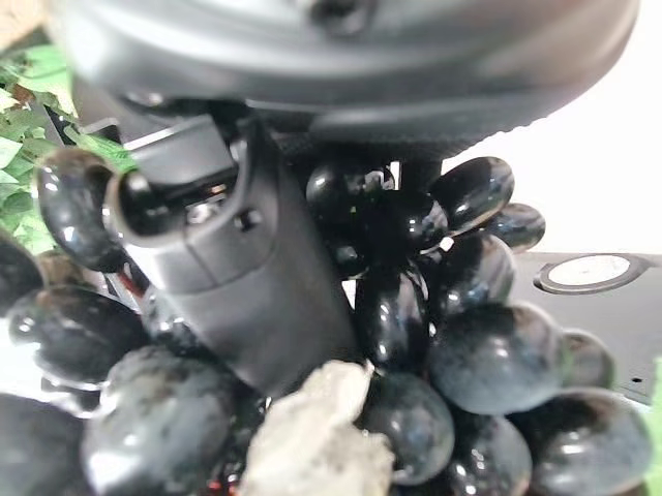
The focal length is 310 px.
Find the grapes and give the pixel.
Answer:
[486, 363]

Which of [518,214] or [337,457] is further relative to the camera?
[518,214]

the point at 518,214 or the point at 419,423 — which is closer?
the point at 419,423

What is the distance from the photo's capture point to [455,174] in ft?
0.322

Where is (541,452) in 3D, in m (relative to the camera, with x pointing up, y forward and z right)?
(-0.049, 0.077, 0.054)

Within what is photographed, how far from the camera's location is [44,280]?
8.1 cm

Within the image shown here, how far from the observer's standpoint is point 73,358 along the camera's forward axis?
7.4 cm

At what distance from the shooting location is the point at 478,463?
0.074 meters

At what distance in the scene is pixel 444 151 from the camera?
75mm

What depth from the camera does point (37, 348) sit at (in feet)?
0.234

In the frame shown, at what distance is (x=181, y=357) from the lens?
7.4cm

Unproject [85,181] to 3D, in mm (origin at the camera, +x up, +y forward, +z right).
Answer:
(18, 74, -58)

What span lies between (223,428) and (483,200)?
93 mm

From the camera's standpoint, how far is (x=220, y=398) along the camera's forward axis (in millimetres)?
71

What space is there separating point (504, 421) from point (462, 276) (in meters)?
0.037

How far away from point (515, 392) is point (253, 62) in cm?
8.4

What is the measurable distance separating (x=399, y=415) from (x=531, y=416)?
0.038m
